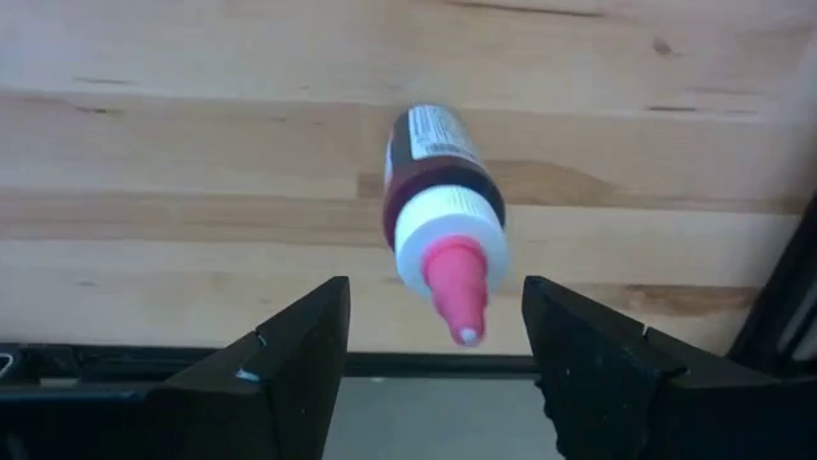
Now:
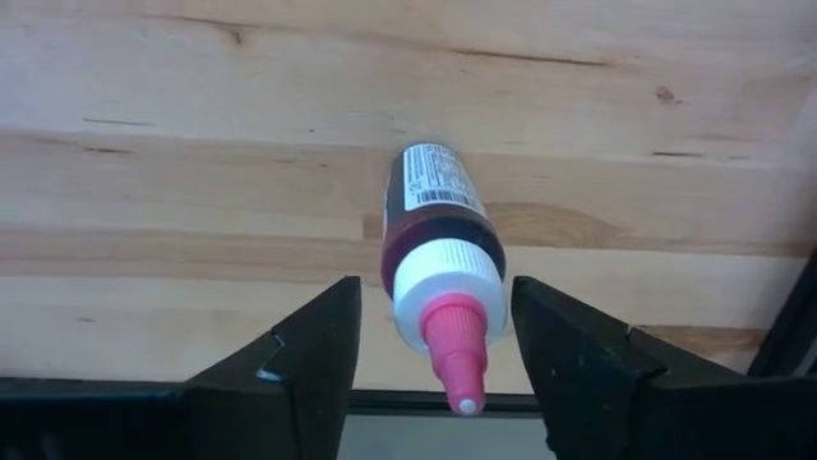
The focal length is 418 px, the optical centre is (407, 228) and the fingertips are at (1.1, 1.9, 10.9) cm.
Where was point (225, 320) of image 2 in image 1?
[226, 283]
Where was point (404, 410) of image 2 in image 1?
[402, 372]
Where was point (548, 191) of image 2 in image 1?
[542, 148]
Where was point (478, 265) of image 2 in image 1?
[479, 209]
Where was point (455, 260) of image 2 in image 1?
[457, 204]
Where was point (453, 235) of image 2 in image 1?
[456, 182]
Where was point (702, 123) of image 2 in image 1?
[700, 76]
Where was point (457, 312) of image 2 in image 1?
[459, 252]
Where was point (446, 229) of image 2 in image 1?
[449, 177]
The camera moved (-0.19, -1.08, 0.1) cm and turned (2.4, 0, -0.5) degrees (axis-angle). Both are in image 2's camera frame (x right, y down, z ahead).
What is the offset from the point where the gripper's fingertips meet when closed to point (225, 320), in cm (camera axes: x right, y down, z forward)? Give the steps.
Match in image 1: (226, 283)
Lens distortion: small
Without the rotation = (226, 283) rotated by (-2.4, 0, 0.5) degrees = (224, 299)
Disparity in y = 299 - 320 = -21 px
Pixels from centre = 299 - 228 = 71 px
Depth = (focal length · move down - pixels from centre · move ahead) / disparity = (418 · (-1.08) - 71 · 0.1) / (-21) = (-451.44 - 7.1) / (-21) = -458.54 / (-21) = 21.8 cm
Right of the camera = (x - centre x) · depth / focal length = (225 - 407) · 21.8 / 418 = -9.5 cm
Down from the camera = (y - centre y) · depth / focal length = (320 - 228) · 21.8 / 418 = 4.8 cm
Offset = (right, down, depth) - fingertips = (-9.5, 4.8, 21.8) - (1.1, 1.9, 10.9) = (-10.6, 2.9, 10.9) cm
Between the fingers? no
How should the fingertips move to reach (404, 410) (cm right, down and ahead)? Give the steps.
Match in image 1: (402, 372)
Lens distortion: small
Without the rotation = (402, 372) rotated by (-2.4, 0, 0.5) degrees = (401, 392)
Disparity in y = 392 - 410 = -18 px
Pixels from centre = 392 - 228 = 164 px
Depth = (focal length · move down - pixels from centre · move ahead) / disparity = (418 · (-1.08) - 164 · 0.1) / (-18) = (-451.44 - 16.4) / (-18) = -467.84 / (-18) = 26.0 cm
Right of the camera = (x - centre x) · depth / focal length = (404 - 407) · 26.0 / 418 = -0.2 cm
Down from the camera = (y - centre y) · depth / focal length = (410 - 228) · 26.0 / 418 = 11.3 cm
Offset = (right, down, depth) - fingertips = (-0.2, 11.3, 26.0) - (1.1, 1.9, 10.9) = (-1.3, 9.4, 15.1) cm
Between the fingers? no
